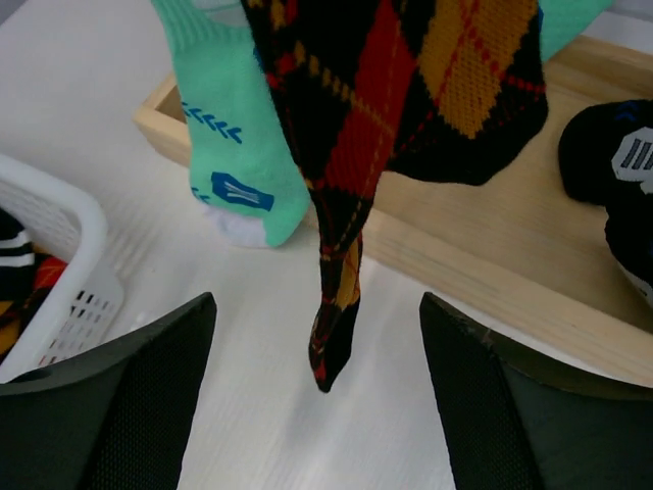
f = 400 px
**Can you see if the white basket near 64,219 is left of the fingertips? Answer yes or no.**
yes

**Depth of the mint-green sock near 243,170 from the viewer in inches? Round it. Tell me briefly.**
It's about 10 inches away.

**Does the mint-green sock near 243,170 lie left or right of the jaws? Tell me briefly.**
The answer is left.

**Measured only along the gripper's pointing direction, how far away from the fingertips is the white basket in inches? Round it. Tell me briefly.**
Roughly 4 inches.

